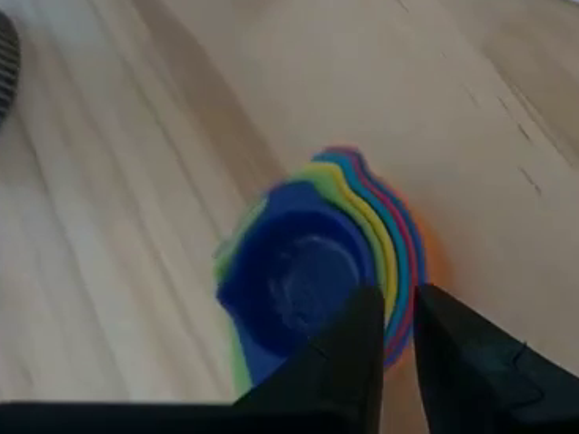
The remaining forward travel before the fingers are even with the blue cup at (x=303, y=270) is 66 mm.
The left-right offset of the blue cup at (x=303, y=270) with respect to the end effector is 31 mm to the left.
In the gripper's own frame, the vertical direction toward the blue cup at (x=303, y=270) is down.
